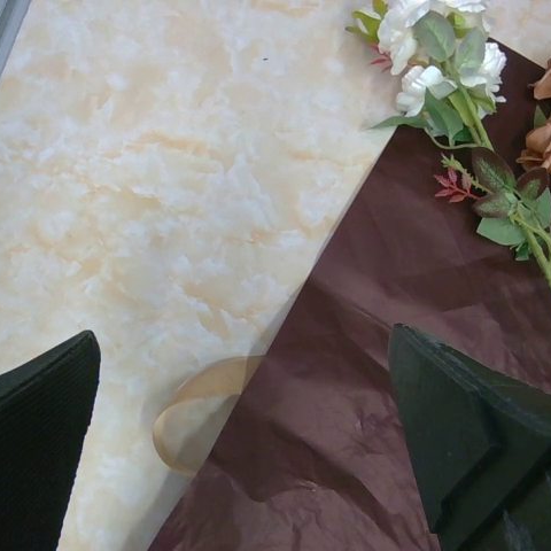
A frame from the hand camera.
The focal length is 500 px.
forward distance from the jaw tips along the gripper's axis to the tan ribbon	9 cm
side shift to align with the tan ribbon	Left: 2 cm
